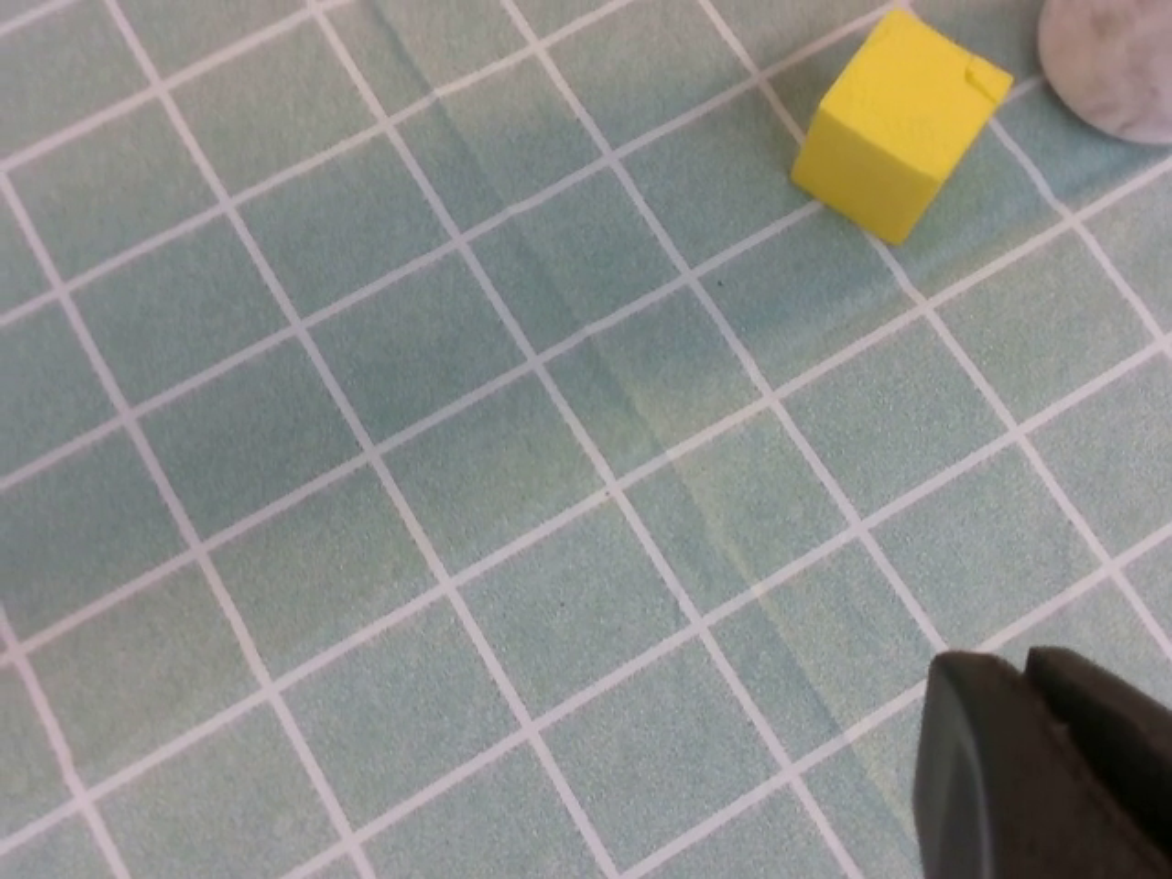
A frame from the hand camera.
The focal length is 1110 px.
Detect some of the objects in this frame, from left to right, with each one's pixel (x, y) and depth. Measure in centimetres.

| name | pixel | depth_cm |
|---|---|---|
| yellow cube | [887, 136] | 26.8 |
| pinkish white round object | [1110, 61] | 27.9 |

